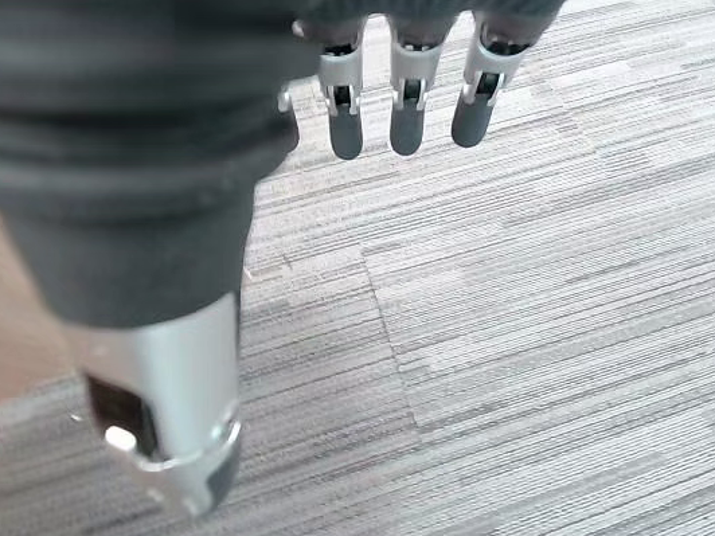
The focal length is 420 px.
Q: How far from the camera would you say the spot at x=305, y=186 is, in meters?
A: 0.664
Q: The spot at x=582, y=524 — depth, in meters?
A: 0.477
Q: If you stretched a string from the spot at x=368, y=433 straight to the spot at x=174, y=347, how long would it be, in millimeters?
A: 482
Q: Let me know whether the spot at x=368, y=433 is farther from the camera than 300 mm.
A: yes
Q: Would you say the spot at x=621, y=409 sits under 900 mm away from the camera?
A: yes
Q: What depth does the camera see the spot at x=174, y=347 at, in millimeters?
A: 68
